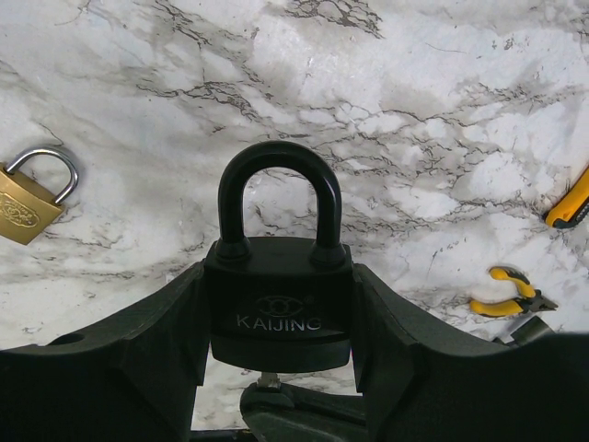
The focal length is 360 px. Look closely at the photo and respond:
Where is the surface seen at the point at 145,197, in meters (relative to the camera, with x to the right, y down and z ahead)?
(-0.094, -0.017, 0.222)

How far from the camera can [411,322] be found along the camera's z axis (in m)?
0.084

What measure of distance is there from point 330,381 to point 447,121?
0.928ft

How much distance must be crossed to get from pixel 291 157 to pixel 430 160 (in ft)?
0.647

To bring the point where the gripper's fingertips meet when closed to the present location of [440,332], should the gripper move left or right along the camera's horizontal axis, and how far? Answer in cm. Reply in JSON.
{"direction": "right", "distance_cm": 3.7}

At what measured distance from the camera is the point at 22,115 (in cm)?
18.1

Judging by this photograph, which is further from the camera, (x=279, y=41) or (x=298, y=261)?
(x=279, y=41)

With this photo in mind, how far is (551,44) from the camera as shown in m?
0.263

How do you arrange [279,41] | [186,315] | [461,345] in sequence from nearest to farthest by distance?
[461,345], [186,315], [279,41]

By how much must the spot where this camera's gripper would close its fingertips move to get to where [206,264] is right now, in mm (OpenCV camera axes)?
(-26, -5, -20)

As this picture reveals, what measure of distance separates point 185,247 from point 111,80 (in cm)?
11.1

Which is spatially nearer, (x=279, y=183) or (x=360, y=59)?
(x=360, y=59)

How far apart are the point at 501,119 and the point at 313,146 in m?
0.159

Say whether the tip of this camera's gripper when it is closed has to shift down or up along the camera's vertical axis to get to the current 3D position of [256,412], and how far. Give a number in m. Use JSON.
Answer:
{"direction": "down", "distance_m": 0.070}

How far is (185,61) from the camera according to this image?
0.192 m

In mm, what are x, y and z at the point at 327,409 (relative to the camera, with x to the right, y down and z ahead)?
(15, 92, 181)

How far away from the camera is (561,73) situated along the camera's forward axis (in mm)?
279

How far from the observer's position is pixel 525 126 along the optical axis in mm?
294

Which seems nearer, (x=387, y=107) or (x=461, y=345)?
(x=461, y=345)

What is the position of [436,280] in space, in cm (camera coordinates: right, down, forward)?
(13.8, 5.4, 35.7)

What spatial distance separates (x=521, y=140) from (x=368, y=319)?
27.8 centimetres

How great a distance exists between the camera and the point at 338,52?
216mm

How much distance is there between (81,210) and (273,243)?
0.459 ft

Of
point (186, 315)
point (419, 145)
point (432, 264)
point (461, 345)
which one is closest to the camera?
point (461, 345)

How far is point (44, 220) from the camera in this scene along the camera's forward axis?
0.199 meters

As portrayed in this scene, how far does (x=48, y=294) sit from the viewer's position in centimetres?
23.3

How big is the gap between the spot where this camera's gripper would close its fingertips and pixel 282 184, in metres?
0.110
